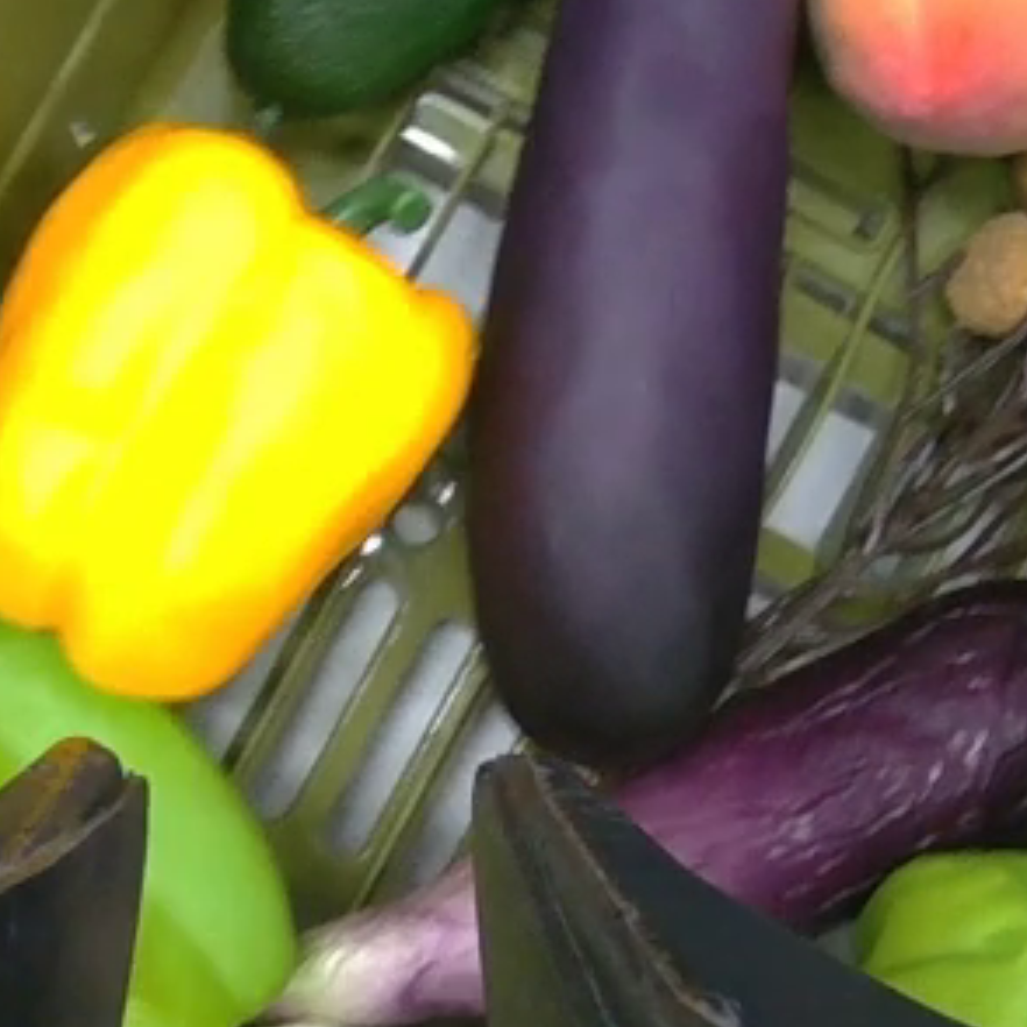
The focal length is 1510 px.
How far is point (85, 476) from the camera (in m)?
0.224
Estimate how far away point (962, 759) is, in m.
0.244
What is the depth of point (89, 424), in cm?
22.2
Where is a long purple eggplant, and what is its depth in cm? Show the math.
Pixel: (630, 330)
Edge pixels: (500, 234), (781, 264)
Apparent span = √((781 − 500)² + (264 − 234)²) = 283 px
Actual span ≈ 4.6 cm
Distance = focal length × actual span / apparent span = 1510 × 4.6 / 283 = 24.5 cm
